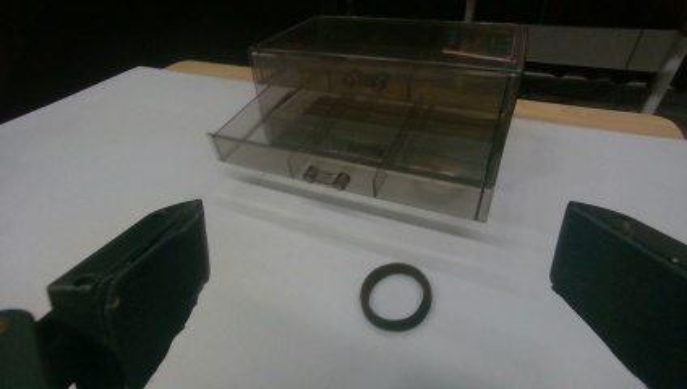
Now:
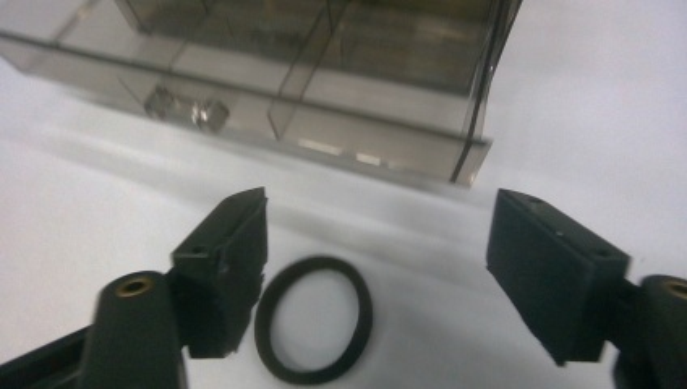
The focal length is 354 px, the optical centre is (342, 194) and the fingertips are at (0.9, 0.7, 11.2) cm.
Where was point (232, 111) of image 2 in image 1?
[351, 178]
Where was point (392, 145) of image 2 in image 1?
[438, 199]
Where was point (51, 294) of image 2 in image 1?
[229, 279]
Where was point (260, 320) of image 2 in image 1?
[362, 294]
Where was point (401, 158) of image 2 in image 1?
[443, 207]
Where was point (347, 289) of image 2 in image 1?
[414, 284]
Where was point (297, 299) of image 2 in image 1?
[383, 288]
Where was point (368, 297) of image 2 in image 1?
[428, 286]
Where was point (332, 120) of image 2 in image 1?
[409, 181]
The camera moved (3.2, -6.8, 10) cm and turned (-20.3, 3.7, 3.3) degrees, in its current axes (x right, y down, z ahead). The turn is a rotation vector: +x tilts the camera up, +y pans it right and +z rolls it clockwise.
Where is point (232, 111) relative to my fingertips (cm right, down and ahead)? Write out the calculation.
Match in image 1: (351, 178)
Lens distortion: small
Without the rotation = (351, 178) rotated by (20.3, -3.7, -3.3) degrees = (323, 45)
Disparity in x = 323 - 232 = 91 px
Pixels from centre = 323 - 342 = -19 px
Depth = (focal length × move right - pixels from centre × move ahead) / disparity = (354 × 3.2 - (-19) × 10) / 91 = (1132.8 - (-190)) / 91 = 1322.8 / 91 = 14.5 cm
Right of the camera = (x - centre x) × depth / focal length = (232 - 342) × 14.5 / 354 = -4.5 cm
Down from the camera = (y - centre y) × depth / focal length = (111 - 194) × 14.5 / 354 = -3.4 cm
Offset = (right, down, depth) - fingertips = (-4.5, -3.4, 14.5) - (0.9, 0.7, 11.2) = (-5.4, -4.1, 3.3) cm
Would closing now pinch that exact spot? no
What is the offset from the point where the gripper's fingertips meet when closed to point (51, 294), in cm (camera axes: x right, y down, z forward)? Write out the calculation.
Match in image 1: (229, 279)
Lens distortion: small
Without the rotation = (229, 279) rotated by (20.3, -3.7, -3.3) degrees = (208, 159)
Disparity in x = 208 - 51 = 157 px
Pixels from centre = 208 - 342 = -134 px
Depth = (focal length × move right - pixels from centre × move ahead) / disparity = (354 × 3.2 - (-134) × 10) / 157 = (1132.8 - (-1340)) / 157 = 2472.8 / 157 = 15.8 cm
Right of the camera ≈ -13.2 cm
Down from the camera ≈ 4.5 cm
Offset = (right, down, depth) - fingertips = (-13.2, 4.5, 15.8) - (0.9, 0.7, 11.2) = (-14.1, 3.8, 4.6) cm
Would closing now pinch that exact spot? no
